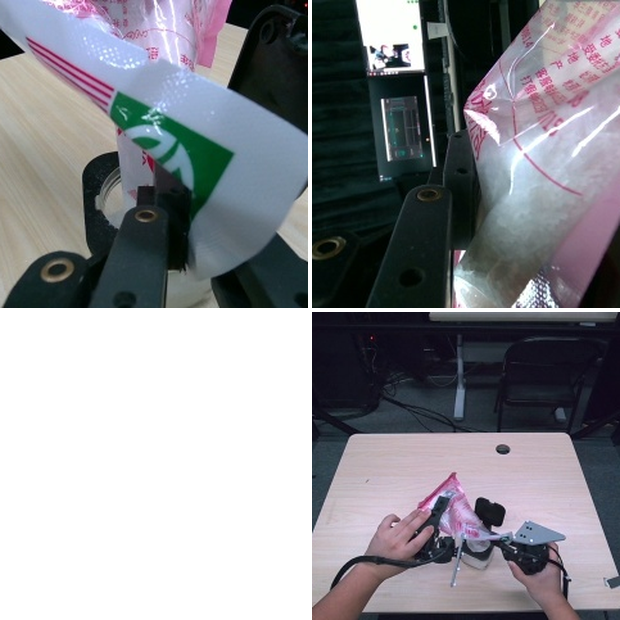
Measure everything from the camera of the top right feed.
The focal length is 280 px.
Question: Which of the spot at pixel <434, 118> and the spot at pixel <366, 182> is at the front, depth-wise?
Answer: The spot at pixel <434, 118>

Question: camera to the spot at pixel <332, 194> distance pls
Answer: 219 cm

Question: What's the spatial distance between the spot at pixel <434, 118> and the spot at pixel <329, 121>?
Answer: 87 cm

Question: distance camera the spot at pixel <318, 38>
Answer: 206 cm

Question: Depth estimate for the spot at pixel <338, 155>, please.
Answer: 216 cm

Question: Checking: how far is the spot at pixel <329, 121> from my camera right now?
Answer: 213 cm

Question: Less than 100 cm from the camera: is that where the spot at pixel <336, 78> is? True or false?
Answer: False

